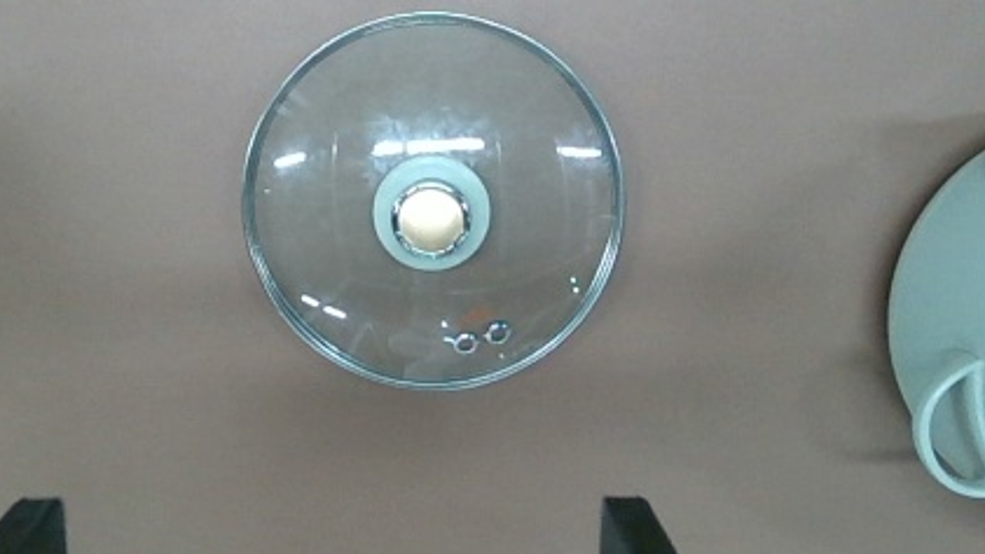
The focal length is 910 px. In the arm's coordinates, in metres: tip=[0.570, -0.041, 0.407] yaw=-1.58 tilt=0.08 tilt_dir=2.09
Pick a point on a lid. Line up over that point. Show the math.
Lid: pixel (436, 195)
Going straight down, the gripper lands at: (418, 203)
Error right in the picture ≈ 0.011 m
Error up in the picture ≈ 0.004 m
Picture right, in the arm's axes = (cos(yaw), sin(yaw)) = (cos(-1.58), sin(-1.58)) = (-0.009, -1.000)
Picture up, in the arm's axes = (-sin(yaw), cos(yaw)) = (1.000, -0.009)
Move = error right × picture right + error up × picture up = 0.011 × (-0.009, -1.000) + 0.004 × (1.000, -0.009) = (0.004, -0.011) m
Goal = tip + move = (0.570, -0.041) + (0.004, -0.011) = (0.574, -0.052) m
Length of the move = √(0.004² + (-0.011)²) = 0.012 m
Lined up already (within 0.02 m)? 0.012 < 0.02, so yes
